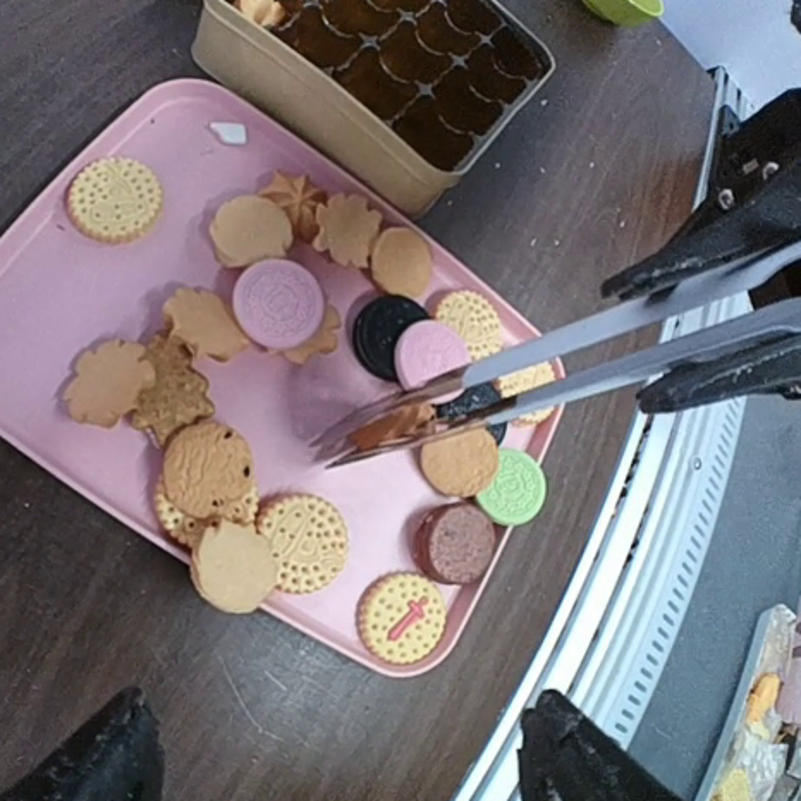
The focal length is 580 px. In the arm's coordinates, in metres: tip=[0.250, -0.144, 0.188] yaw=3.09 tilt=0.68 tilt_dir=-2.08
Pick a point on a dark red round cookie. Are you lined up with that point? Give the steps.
Dark red round cookie: pixel (454, 537)
Spot straight below the gripper: (221, 609)
Offset right in the picture ≈ 0.122 m
Offset up in the picture ≈ 0.029 m
Picture right, in the arm's axes = (cos(yaw), sin(yaw)) = (cos(3.09), sin(3.09)) = (-0.999, 0.052)
Picture up, in the arm's axes = (-sin(yaw), cos(yaw)) = (-0.052, -0.999)
Move = offset right × picture right + offset up × picture up = 0.122 × (-0.999, 0.052) + 0.029 × (-0.052, -0.999) = (-0.123, -0.023) m
Goal = tip + move = (0.250, -0.144) + (-0.123, -0.023) = (0.127, -0.167) m
Length of the move = √((-0.123)² + (-0.023)²) = 0.125 m
Lined up (within 0.02 m)? 0.125 ≥ 0.02, so no
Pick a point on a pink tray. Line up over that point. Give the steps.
Pink tray: pixel (50, 291)
Spot straight below the gripper: (221, 609)
Offset right in the picture ≈ -0.086 m
Offset up in the picture ≈ 0.143 m
Picture right, in the arm's axes = (cos(yaw), sin(yaw)) = (cos(3.09), sin(3.09)) = (-0.999, 0.052)
Picture up, in the arm's axes = (-sin(yaw), cos(yaw)) = (-0.052, -0.999)
Move = offset right × picture right + offset up × picture up = -0.086 × (-0.999, 0.052) + 0.143 × (-0.052, -0.999) = (0.078, -0.147) m
Goal = tip + move = (0.250, -0.144) + (0.078, -0.147) = (0.328, -0.291) m
Length of the move = √(0.078² + (-0.147)²) = 0.166 m
Lined up to begin with (within 0.02 m)? 0.166 ≥ 0.02, so no
